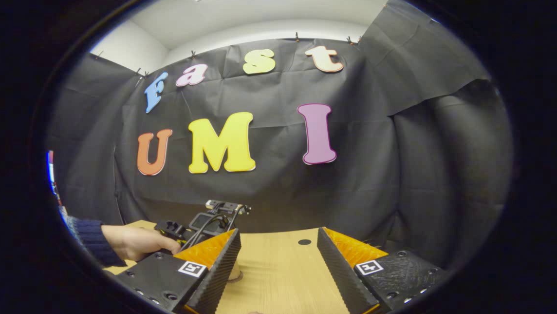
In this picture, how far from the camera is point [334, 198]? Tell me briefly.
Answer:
From where the picture was taken, point [334, 198] is about 66.1 centimeters away.
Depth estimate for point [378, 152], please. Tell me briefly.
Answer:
Along the camera's viewing axis, point [378, 152] is 64.3 centimeters out.
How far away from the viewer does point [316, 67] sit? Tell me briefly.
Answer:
Seen from the camera, point [316, 67] lies at a depth of 75.5 centimeters.
